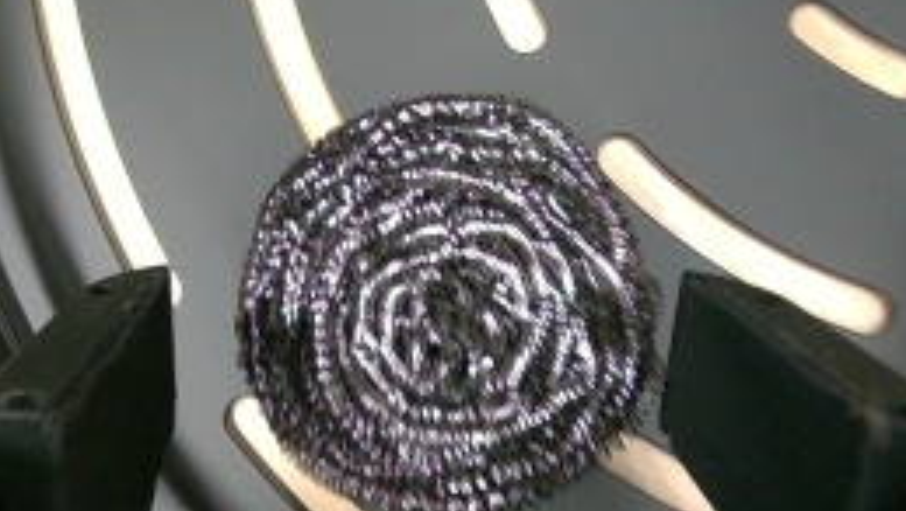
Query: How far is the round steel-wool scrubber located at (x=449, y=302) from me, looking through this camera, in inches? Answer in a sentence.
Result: The round steel-wool scrubber located at (x=449, y=302) lies at roughly 3.8 inches from the camera.
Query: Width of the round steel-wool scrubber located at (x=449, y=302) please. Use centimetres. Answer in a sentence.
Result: Width-wise, the round steel-wool scrubber located at (x=449, y=302) comes in at 5.4 centimetres.
